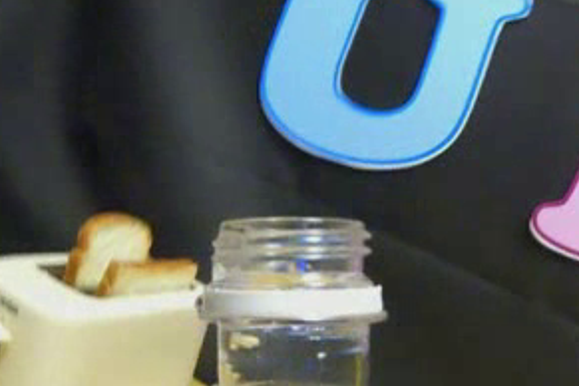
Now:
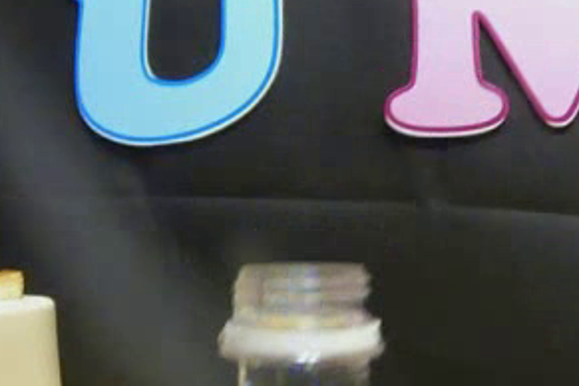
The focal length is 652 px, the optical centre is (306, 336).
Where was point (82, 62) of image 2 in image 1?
[276, 49]
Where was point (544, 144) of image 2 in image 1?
out of view
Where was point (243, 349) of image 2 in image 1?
moved
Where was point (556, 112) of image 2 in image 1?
out of view
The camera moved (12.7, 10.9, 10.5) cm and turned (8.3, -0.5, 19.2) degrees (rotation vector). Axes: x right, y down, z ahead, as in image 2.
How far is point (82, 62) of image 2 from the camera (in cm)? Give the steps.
Match in image 1: (276, 49)
Lens distortion: too large to triangulate
Depth by eye ≈ 67.1 cm
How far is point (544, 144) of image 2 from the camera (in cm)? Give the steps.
Match in image 1: out of view, so can't triangulate
Depth by eye ≈ 50.5 cm
